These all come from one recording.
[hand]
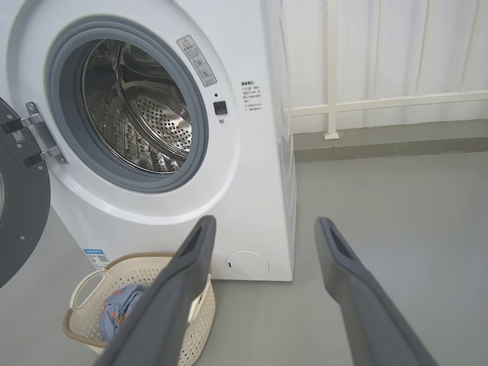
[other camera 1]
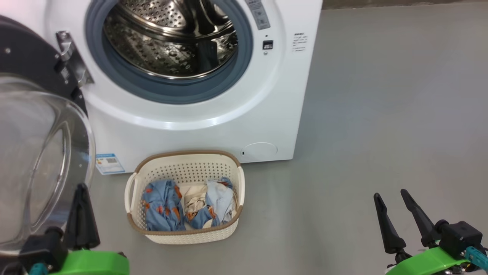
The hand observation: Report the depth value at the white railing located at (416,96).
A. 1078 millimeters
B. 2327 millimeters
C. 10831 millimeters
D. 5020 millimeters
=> A
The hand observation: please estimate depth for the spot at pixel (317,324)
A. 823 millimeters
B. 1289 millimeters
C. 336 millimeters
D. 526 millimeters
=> D
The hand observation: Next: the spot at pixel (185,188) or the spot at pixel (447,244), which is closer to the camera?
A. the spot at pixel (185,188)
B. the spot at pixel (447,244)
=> A
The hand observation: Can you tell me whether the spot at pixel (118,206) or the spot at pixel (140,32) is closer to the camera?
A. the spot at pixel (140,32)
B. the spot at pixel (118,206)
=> A
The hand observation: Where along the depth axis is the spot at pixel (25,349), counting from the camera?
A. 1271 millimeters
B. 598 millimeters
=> B
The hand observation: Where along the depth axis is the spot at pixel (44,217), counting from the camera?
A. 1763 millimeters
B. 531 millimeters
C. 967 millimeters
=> B
